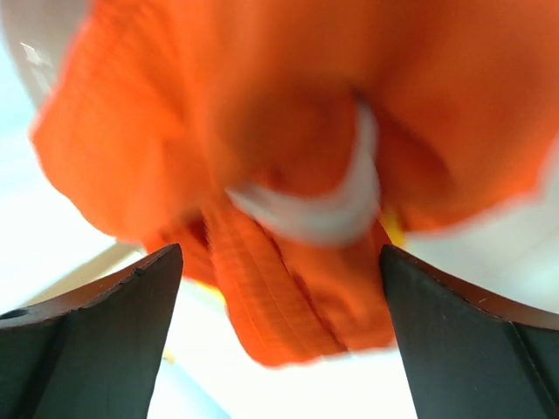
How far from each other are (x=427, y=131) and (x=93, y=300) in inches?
4.86

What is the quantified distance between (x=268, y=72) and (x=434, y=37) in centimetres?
5.5

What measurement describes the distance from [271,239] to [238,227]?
0.02 m

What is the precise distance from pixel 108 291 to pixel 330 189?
80 millimetres

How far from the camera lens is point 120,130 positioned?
16.4 cm

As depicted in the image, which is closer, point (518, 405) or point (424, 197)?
point (518, 405)

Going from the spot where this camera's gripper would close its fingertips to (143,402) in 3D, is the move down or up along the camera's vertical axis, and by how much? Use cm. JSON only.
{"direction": "down", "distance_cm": 4.5}

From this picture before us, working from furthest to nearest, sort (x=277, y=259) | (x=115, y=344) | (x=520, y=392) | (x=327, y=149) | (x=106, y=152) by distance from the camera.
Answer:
(x=106, y=152) → (x=277, y=259) → (x=327, y=149) → (x=115, y=344) → (x=520, y=392)

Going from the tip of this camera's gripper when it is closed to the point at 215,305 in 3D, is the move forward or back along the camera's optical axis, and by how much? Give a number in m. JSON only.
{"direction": "forward", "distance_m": 0.429}

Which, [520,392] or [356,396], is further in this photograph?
[356,396]

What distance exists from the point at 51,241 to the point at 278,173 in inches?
27.18

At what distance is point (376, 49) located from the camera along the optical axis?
11.2cm

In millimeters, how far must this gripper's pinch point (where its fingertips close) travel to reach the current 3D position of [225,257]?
27

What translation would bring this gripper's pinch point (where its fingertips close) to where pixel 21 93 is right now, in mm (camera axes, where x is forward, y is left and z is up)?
(195, 266, 138)

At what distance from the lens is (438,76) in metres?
0.12

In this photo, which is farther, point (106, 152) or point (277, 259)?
point (106, 152)

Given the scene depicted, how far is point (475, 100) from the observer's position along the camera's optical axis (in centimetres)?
12.0

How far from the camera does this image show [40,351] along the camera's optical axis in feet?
0.21

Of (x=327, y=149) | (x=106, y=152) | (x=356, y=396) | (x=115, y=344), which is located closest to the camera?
(x=115, y=344)

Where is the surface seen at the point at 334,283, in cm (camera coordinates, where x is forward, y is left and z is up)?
(14.1, -2.1, -2.9)

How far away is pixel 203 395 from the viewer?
89.8 cm

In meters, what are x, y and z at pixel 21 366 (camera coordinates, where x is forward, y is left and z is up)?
(0.060, 0.047, -0.027)

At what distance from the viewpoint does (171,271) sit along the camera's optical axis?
137mm

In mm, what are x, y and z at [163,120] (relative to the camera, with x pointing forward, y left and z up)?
(153, 54, 41)

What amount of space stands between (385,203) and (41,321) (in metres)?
0.12

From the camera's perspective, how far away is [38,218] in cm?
55.5

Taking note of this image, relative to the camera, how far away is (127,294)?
0.10 m
